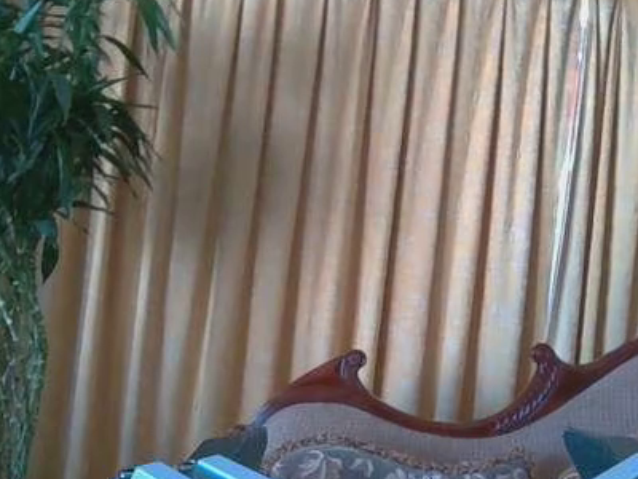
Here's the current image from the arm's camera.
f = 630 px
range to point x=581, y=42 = 2.40 meters.
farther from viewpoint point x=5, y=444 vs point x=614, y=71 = Point x=614, y=71.
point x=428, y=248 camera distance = 2.37 meters.
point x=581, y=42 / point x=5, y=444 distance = 2.40 meters.
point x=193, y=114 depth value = 2.52 meters.
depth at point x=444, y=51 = 2.45 meters.
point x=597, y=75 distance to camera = 2.39 meters.
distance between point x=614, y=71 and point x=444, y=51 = 0.68 meters.
